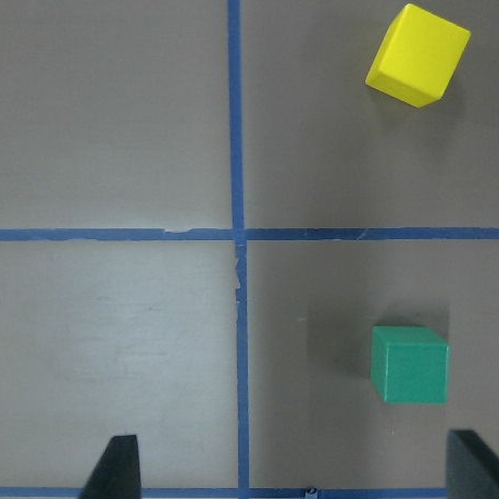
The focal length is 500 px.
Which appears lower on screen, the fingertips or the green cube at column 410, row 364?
the fingertips

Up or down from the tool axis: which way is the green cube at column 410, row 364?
down

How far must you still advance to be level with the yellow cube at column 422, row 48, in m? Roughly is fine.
0.21 metres

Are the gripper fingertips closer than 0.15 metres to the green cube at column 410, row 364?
no

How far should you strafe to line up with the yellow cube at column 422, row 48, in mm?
105 millimetres right

